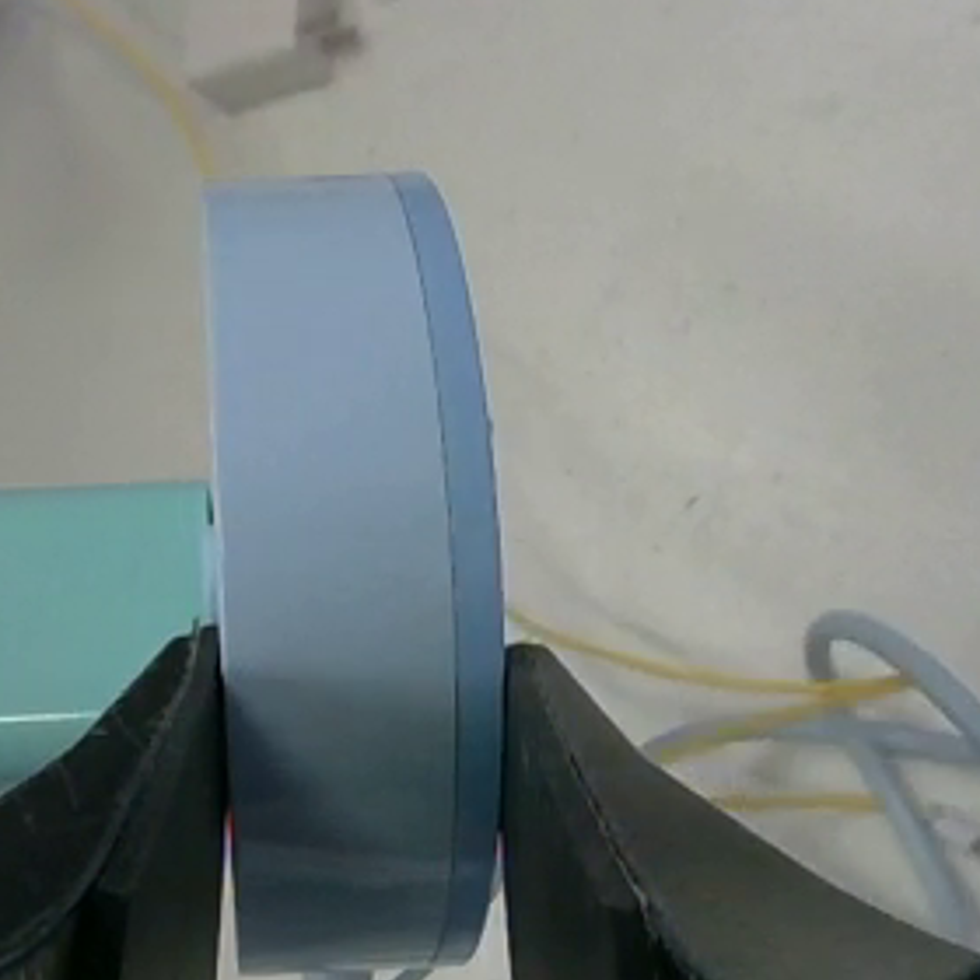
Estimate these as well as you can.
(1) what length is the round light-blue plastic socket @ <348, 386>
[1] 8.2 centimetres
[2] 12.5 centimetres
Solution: 1
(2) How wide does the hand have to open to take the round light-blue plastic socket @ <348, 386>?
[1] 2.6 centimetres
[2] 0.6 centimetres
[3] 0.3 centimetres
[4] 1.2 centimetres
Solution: 1
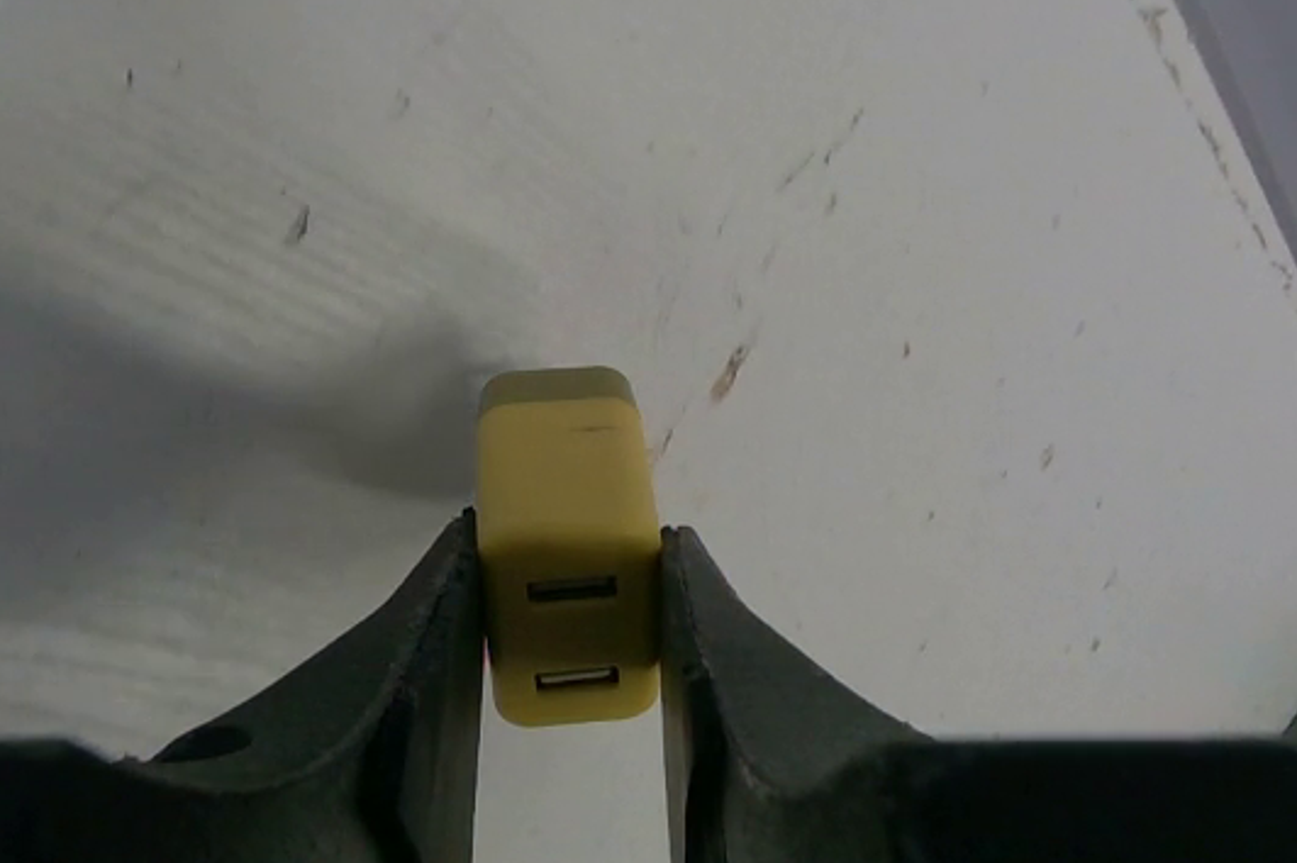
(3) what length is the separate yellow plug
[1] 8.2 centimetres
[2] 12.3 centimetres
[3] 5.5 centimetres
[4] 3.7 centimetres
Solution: 3
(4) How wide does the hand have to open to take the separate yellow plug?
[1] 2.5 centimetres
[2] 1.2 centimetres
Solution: 1
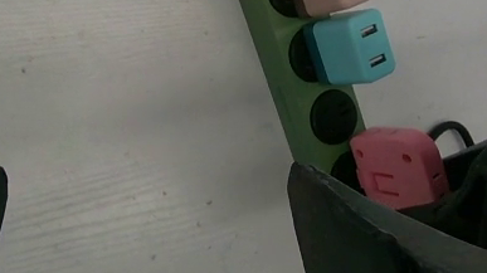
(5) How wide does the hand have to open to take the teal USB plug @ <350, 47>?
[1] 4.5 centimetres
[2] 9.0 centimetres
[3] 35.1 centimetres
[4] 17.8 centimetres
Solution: 1
